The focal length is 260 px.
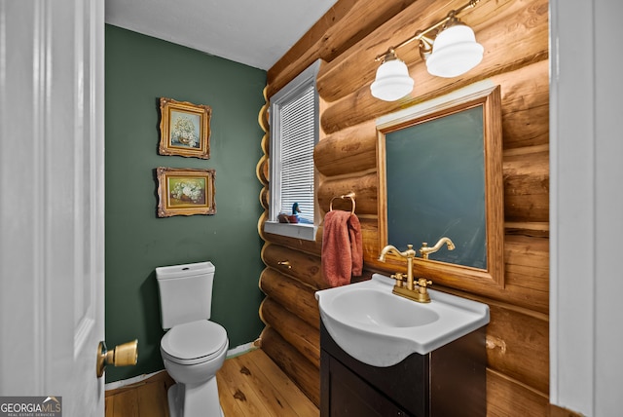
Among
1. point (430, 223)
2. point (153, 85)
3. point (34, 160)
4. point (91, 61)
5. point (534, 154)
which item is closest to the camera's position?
point (34, 160)

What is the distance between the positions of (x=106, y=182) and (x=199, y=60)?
51.5 inches

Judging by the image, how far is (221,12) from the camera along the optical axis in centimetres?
186

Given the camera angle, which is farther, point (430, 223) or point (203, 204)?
point (203, 204)

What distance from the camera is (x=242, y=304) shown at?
2.55 metres

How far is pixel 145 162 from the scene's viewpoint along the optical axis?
2107 millimetres

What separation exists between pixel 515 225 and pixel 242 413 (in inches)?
78.2

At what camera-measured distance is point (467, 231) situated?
1.10 m

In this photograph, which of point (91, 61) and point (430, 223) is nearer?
point (91, 61)

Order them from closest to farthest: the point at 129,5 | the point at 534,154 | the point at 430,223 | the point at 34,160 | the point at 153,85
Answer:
the point at 34,160 < the point at 534,154 < the point at 430,223 < the point at 129,5 < the point at 153,85

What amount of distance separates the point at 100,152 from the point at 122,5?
1.90 metres

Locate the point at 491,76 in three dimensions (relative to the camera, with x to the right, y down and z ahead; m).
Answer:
(0.72, -0.53, 1.03)

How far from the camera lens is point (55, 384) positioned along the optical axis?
337 mm

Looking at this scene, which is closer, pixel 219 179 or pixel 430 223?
pixel 430 223

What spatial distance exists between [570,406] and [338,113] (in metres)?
1.69

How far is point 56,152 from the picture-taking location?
0.35 m

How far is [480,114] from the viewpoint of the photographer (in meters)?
1.05

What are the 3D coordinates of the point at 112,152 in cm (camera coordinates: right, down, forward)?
(-153, -43, 198)

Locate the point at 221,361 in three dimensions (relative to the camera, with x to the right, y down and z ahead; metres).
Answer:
(-0.59, 1.00, 1.69)

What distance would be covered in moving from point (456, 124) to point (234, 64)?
7.14ft

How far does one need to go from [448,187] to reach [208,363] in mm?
1699

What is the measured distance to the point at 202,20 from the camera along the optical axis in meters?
1.95

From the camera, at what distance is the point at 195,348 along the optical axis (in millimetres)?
1685
